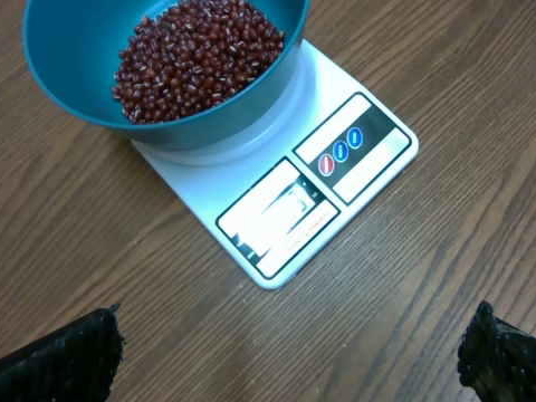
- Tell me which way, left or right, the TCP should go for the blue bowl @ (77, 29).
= left
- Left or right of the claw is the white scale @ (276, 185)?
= left
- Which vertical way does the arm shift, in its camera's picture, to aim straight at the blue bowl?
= up
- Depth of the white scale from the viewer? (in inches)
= 9.9
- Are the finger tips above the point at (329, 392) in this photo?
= yes
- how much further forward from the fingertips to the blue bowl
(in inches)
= 7.5
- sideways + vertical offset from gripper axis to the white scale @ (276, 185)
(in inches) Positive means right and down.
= (-0.6, 1.1)
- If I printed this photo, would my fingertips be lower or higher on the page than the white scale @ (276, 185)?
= lower
